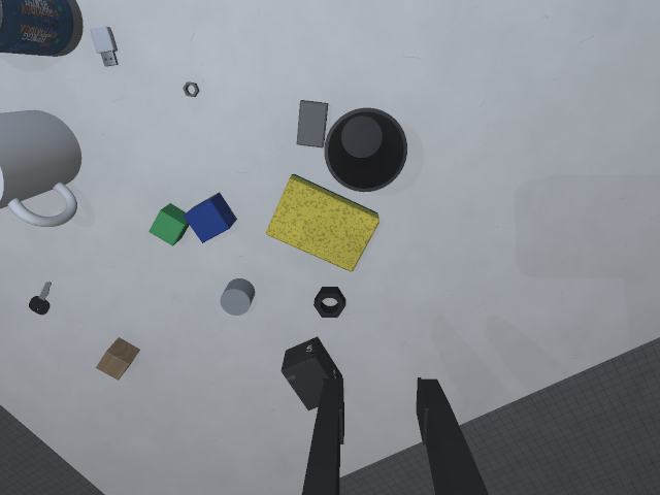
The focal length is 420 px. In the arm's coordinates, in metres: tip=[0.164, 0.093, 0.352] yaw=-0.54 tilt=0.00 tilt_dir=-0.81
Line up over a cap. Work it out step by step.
Cap: at (237, 297)
Where the gripper would land: (358, 195)
Error right in the image ≈ -0.138 m
Error up in the image ≈ -0.106 m
Image right, in the arm's axes = (cos(yaw), sin(yaw)) = (cos(-0.54), sin(-0.54)) = (0.858, -0.514)
Image up, in the arm's axes = (-sin(yaw), cos(yaw)) = (0.514, 0.858)
Move = error right · image right + error up · image up = -0.138 · (0.858, -0.514) + (-0.106) · (0.514, 0.858) = (-0.173, -0.020) m
Target = tip + move = (0.164, 0.093) + (-0.173, -0.020) = (-0.009, 0.073) m
Distance to move = √((-0.173)² + (-0.020)²) = 0.174 m
Lined up before moving (within 0.02 m)? 0.174 ≥ 0.02, so no
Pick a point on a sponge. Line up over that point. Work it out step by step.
Sponge: at (323, 223)
Where the gripper would land: (358, 195)
Error right in the image ≈ -0.037 m
Error up in the image ≈ -0.021 m
Image right, in the arm's axes = (cos(yaw), sin(yaw)) = (cos(-0.54), sin(-0.54)) = (0.858, -0.514)
Image up, in the arm's axes = (-sin(yaw), cos(yaw)) = (0.514, 0.858)
Move = error right · image right + error up · image up = -0.037 · (0.858, -0.514) + (-0.021) · (0.514, 0.858) = (-0.043, 0.001) m
Target = tip + move = (0.164, 0.093) + (-0.043, 0.001) = (0.121, 0.094) m
Distance to move = √((-0.043)² + 0.001²) = 0.043 m
Lined up before moving (within 0.02 m)? 0.043 ≥ 0.02, so no
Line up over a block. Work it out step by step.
Block: at (311, 124)
Where the gripper would land: (358, 195)
Error right in the image ≈ -0.044 m
Error up in the image ≈ 0.077 m
Image right, in the arm's axes = (cos(yaw), sin(yaw)) = (cos(-0.54), sin(-0.54)) = (0.858, -0.514)
Image up, in the arm's axes = (-sin(yaw), cos(yaw)) = (0.514, 0.858)
Move = error right · image right + error up · image up = -0.044 · (0.858, -0.514) + 0.077 · (0.514, 0.858) = (0.002, 0.089) m
Target = tip + move = (0.164, 0.093) + (0.002, 0.089) = (0.166, 0.182) m
Distance to move = √(0.002² + 0.089²) = 0.089 m
Lined up before moving (within 0.02 m)? 0.089 ≥ 0.02, so no
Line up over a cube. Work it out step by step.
Cube: at (210, 218)
Where the gripper would land: (358, 195)
Error right in the image ≈ -0.152 m
Error up in the image ≈ -0.009 m
Image right, in the arm's axes = (cos(yaw), sin(yaw)) = (cos(-0.54), sin(-0.54)) = (0.858, -0.514)
Image up, in the arm's axes = (-sin(yaw), cos(yaw)) = (0.514, 0.858)
Move = error right · image right + error up · image up = -0.152 · (0.858, -0.514) + (-0.009) · (0.514, 0.858) = (-0.135, 0.070) m
Target = tip + move = (0.164, 0.093) + (-0.135, 0.070) = (0.029, 0.163) m
Distance to move = √((-0.135)² + 0.070²) = 0.152 m
Lined up before moving (within 0.02 m)? 0.152 ≥ 0.02, so no
